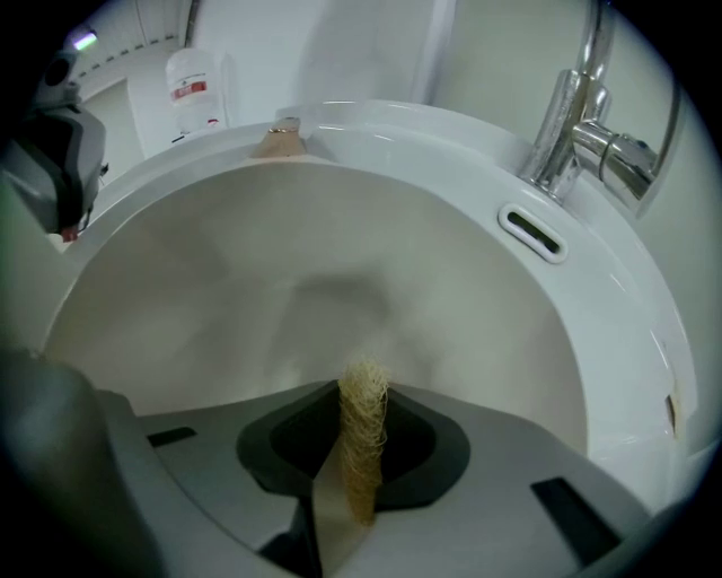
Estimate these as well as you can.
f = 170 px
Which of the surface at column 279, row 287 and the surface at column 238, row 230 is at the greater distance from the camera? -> The more distant is the surface at column 279, row 287.
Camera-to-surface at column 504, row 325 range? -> Depth: 88 millimetres.
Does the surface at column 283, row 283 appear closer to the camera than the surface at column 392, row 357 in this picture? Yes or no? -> no
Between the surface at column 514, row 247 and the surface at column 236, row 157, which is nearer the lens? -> the surface at column 514, row 247
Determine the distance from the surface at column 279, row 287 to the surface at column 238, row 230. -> That's roughly 62 millimetres.
